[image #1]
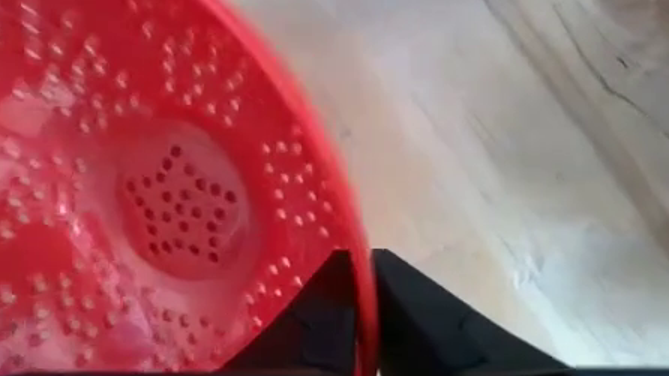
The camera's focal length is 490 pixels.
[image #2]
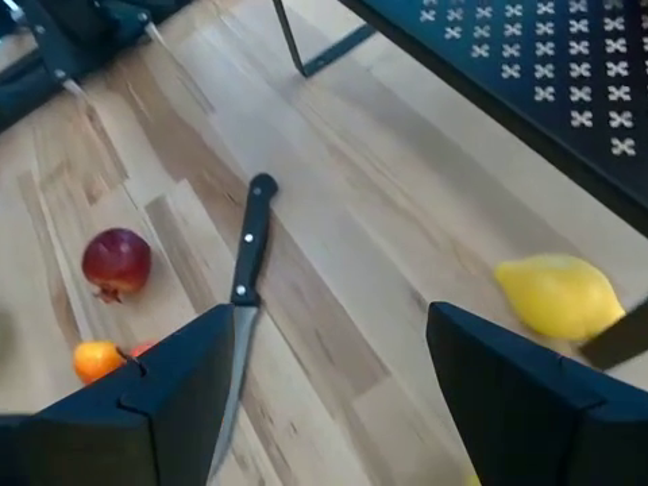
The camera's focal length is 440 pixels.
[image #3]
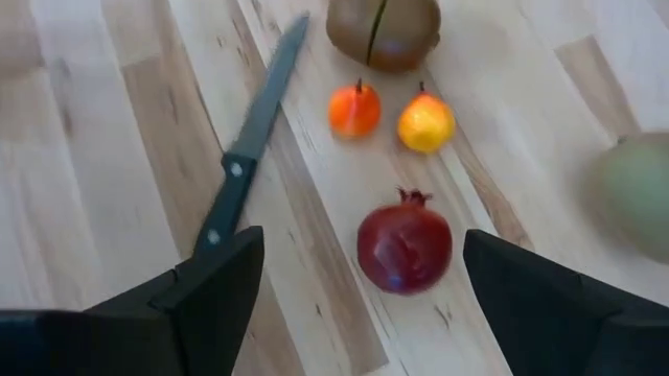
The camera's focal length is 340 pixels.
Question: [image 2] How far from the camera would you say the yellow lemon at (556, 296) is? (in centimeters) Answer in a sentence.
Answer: Relative to the camera, the yellow lemon at (556, 296) sits at a depth of 23.1cm.

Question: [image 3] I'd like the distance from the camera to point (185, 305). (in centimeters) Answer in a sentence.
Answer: Point (185, 305) sits 6.1cm from the camera.

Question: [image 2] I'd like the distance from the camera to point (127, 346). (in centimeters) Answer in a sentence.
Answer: The distance from the camera to point (127, 346) is 31.2cm.

